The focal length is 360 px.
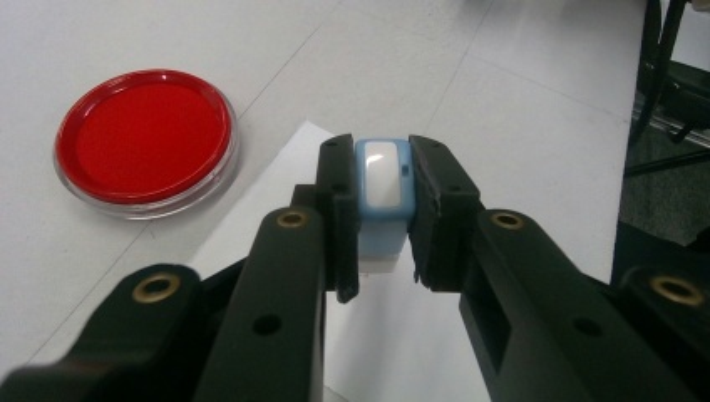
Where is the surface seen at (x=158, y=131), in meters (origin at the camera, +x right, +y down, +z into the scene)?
(-0.092, -0.033, 0.170)

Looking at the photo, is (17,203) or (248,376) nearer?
(248,376)

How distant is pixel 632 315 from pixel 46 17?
0.315m

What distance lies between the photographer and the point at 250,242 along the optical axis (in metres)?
0.162

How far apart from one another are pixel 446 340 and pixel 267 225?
0.105m

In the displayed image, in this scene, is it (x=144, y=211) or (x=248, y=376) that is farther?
(x=144, y=211)

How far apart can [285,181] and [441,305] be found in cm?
9.2

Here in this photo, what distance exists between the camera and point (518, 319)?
0.199 ft

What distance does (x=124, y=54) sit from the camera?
0.696ft

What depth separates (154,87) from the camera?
0.596 ft

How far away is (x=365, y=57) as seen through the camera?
0.225 metres

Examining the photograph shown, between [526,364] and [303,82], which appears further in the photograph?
[303,82]

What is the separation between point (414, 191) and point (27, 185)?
18.1 cm

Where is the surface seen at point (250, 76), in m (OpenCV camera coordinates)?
(-0.060, -0.072, 0.211)

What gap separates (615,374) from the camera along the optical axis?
46 mm

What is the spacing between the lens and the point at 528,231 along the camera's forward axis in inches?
2.98

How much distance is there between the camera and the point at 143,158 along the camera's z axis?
0.535 feet
